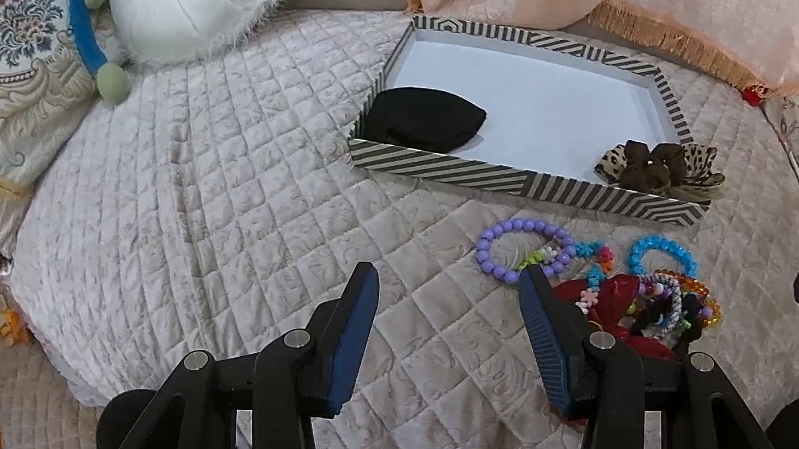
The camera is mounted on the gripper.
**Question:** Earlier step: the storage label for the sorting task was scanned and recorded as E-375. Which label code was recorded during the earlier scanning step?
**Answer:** E-375

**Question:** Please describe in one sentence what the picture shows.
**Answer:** Two black gripper arms with blue pads are positioned above a pale quilted cover, on which lie a pile of colourful beaded accessories and a shallow striped box holding a black item and a brown scrunchie with leopard-print fabric.

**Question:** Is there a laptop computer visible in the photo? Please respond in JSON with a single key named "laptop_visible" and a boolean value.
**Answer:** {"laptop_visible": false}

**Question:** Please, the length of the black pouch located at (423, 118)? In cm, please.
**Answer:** about 9.9cm

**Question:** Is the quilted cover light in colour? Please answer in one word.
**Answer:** Yes

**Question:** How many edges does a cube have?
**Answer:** Twelve edges

